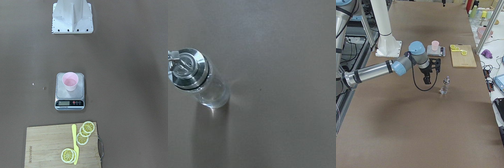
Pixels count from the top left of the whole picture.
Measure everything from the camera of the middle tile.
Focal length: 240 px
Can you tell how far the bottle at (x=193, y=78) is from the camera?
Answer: I'd say 284 millimeters.
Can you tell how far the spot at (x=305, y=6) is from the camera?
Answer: I'd say 473 millimeters.
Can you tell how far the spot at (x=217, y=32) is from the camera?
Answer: I'd say 469 millimeters.
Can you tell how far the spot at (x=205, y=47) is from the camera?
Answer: I'd say 463 millimeters.
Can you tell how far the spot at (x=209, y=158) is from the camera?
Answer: I'd say 416 millimeters.
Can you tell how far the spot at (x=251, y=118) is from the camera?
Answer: I'd say 429 millimeters.
